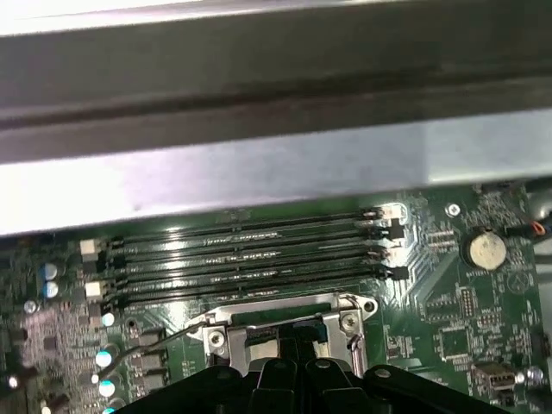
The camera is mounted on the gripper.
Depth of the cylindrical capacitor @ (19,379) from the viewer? 0.167m.
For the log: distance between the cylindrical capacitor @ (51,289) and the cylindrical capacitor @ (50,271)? 0.009m.
